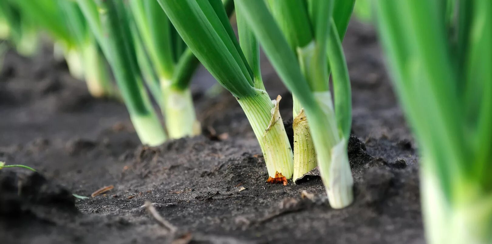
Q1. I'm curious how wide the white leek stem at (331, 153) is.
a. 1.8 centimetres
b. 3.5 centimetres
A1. a.

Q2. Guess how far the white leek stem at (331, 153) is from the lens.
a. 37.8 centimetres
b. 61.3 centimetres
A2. a.

